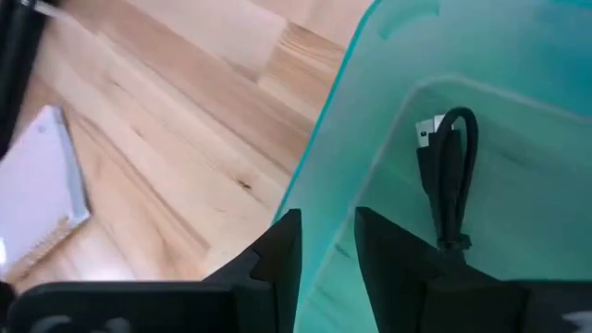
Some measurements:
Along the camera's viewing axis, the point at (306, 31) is 0.175 m out.
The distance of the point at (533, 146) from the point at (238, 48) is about 0.172 m.
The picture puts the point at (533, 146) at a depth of 0.124 m.
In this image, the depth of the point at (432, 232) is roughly 0.141 m.
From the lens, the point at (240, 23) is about 0.198 m away.
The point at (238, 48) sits 0.198 m from the camera.
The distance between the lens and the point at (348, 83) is 0.162 m.
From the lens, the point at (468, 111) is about 0.131 m away.
